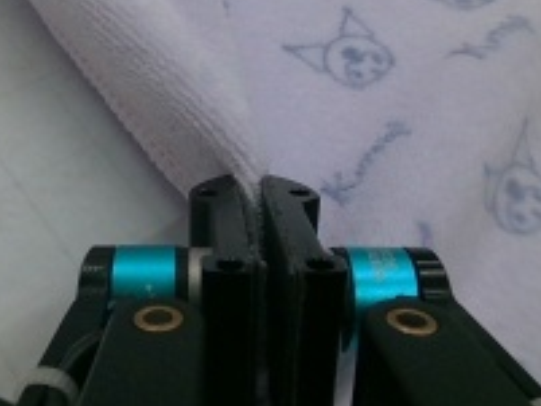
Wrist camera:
[request] Can you estimate how far the lilac cat-print cloth at 483,49 is from point 437,297 in cm? Reply in plain English.
[reply] roughly 11.3 centimeters
[request] which of point 246,203 and the lilac cat-print cloth at 483,49 does the camera see from farther away
Reply in plain English.
[reply] The lilac cat-print cloth at 483,49 is further.
[request] Give the depth of point 397,385 relative to the camera. (in cm) Reply in plain English.
[reply] It's roughly 6.5 centimeters from the lens.
[request] Can you tell how far point 437,297 is from the camera in cm? Reply in plain English.
[reply] Point 437,297 sits about 8.2 centimeters away.
[request] Give me the depth of point 327,9. (in cm) Reply in plain English.
[reply] Its depth is about 16.8 centimeters.
[request] Is point 353,4 nearer to the camera than point 375,315, or the other way round? Reply in plain English.
[reply] Pretty sure it's point 375,315.
